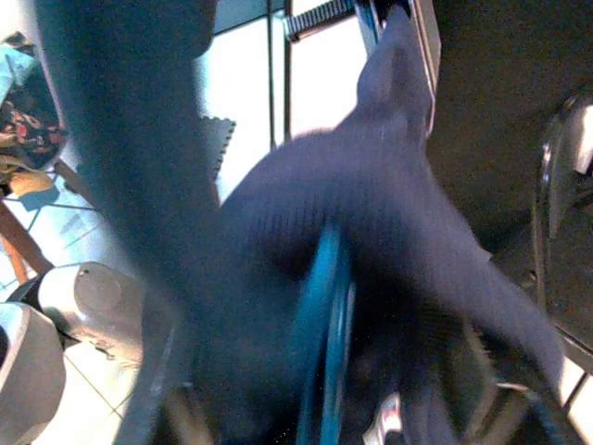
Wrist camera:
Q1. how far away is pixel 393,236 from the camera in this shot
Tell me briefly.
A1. Looks like 6.6 centimetres.

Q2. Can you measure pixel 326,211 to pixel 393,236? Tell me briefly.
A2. Around 1.2 centimetres, point to point.

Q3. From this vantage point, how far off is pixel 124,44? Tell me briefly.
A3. Estimated at 6.1 centimetres.

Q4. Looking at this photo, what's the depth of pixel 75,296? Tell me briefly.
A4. Somewhere near 40.2 centimetres.

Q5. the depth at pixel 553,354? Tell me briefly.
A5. The camera is 7.3 centimetres from pixel 553,354.

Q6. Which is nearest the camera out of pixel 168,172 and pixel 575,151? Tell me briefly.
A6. The closer one is pixel 168,172.

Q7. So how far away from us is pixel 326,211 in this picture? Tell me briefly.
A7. 6.6 centimetres from the camera.

